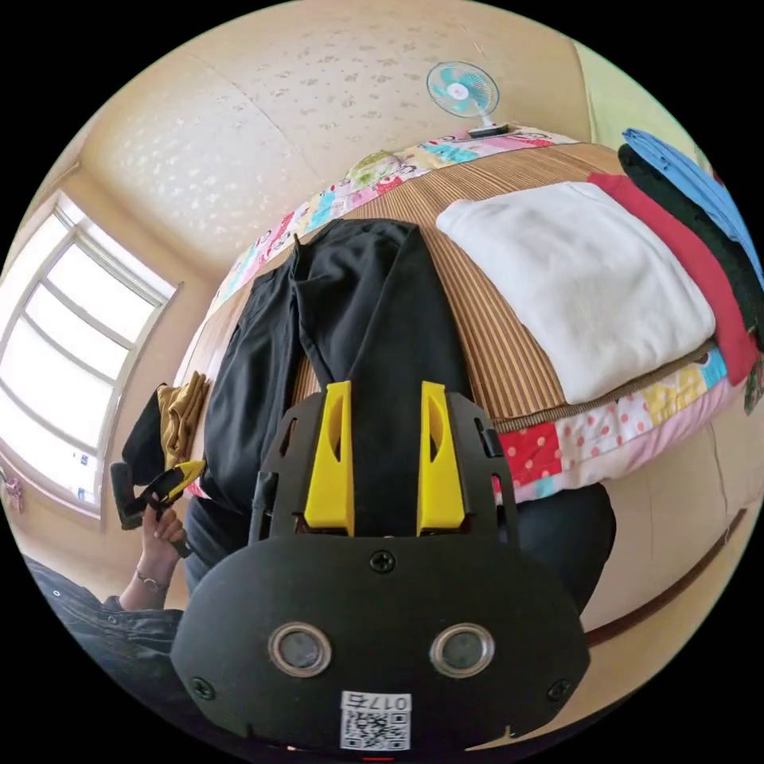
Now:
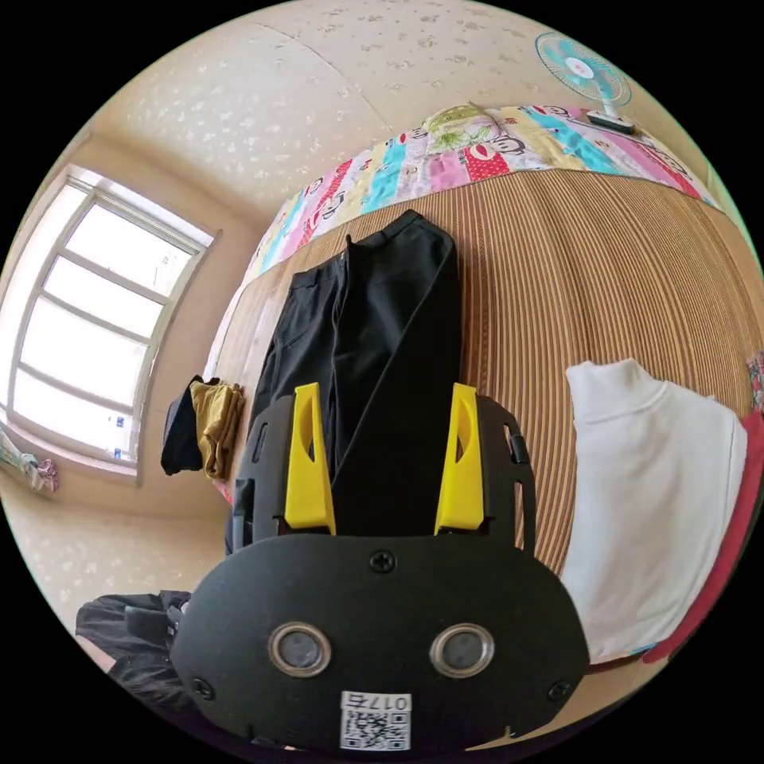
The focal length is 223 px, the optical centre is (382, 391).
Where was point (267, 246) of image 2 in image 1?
[225, 288]
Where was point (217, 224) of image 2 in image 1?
[179, 277]
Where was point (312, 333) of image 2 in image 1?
[270, 298]
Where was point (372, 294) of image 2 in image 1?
[313, 258]
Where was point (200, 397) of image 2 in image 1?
[166, 397]
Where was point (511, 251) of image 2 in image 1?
[401, 214]
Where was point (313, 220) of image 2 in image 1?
[266, 254]
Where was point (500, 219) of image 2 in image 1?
[394, 205]
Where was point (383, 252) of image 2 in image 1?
[320, 241]
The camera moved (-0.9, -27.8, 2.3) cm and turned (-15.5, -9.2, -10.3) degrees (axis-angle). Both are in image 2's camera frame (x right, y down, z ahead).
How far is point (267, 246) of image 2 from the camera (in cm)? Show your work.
Match in image 1: (225, 288)
Lens distortion: too large to triangulate
Depth by eye ~ 92.5 cm
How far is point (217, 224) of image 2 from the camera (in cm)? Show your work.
Match in image 1: (179, 277)
Lens distortion: too large to triangulate
Depth by eye ~ 108.1 cm
